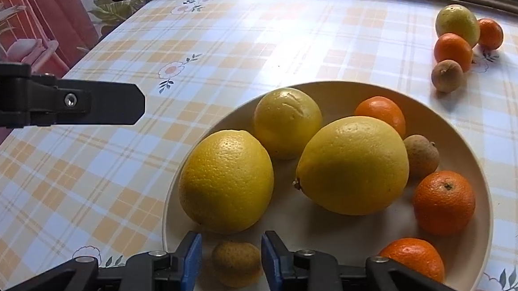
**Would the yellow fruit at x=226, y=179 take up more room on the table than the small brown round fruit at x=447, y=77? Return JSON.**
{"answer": "yes"}

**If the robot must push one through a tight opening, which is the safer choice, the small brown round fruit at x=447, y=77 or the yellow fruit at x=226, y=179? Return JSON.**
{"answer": "the small brown round fruit"}

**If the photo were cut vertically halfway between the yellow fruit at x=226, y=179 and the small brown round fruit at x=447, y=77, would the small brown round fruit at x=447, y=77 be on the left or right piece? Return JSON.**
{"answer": "right"}

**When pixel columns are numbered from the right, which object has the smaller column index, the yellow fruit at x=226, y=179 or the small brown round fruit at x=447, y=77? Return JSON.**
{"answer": "the small brown round fruit"}

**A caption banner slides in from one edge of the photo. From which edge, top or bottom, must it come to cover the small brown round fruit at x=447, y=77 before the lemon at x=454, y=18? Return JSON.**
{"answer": "bottom"}

